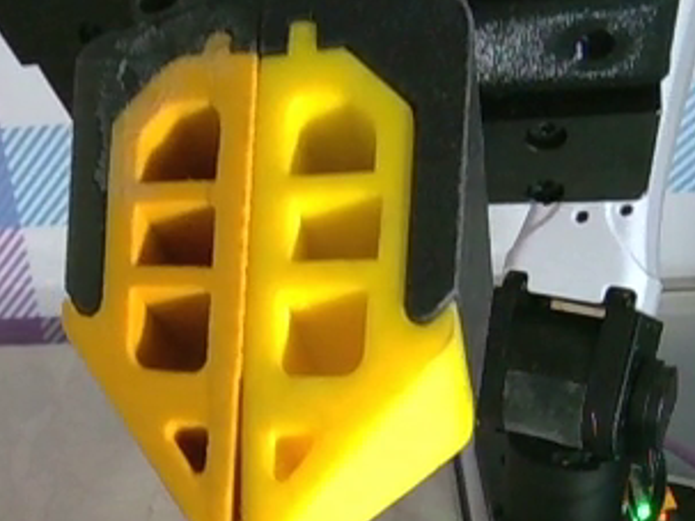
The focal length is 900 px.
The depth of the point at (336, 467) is 9.9 centimeters.
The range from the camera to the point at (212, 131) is 11.4 centimeters.
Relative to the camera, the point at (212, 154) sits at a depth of 11.6 centimeters.
